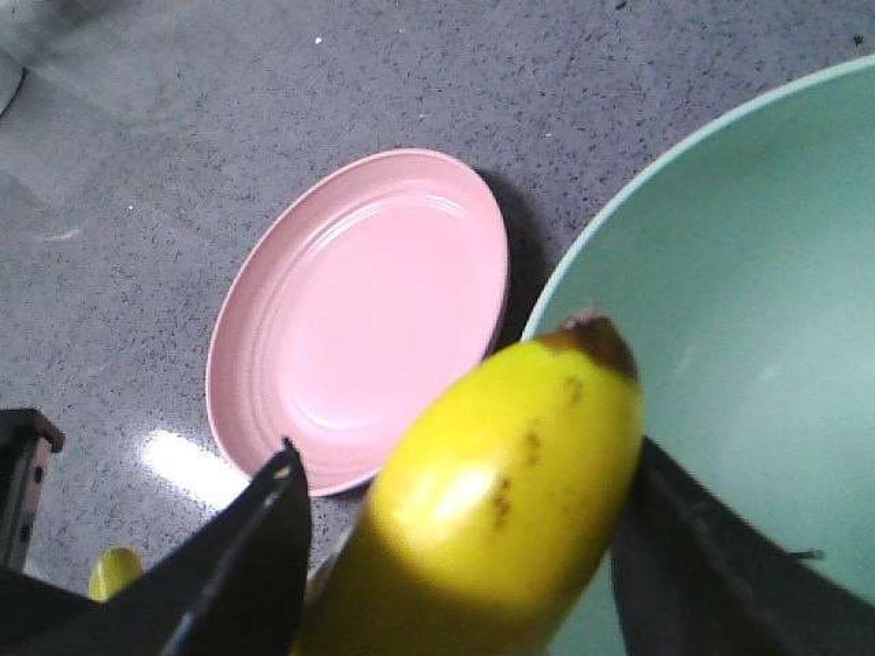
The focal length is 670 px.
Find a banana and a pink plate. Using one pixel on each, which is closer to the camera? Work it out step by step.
Banana: pixel (494, 504), depth ≈ 8.6 cm
Pink plate: pixel (365, 301), depth ≈ 37.8 cm
Depths: 8.6 < 37.8
Closer: banana
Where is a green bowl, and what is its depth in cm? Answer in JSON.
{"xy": [730, 258], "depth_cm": 21.9}
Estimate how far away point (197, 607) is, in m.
0.072
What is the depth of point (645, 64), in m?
0.347
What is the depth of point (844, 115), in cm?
18.6
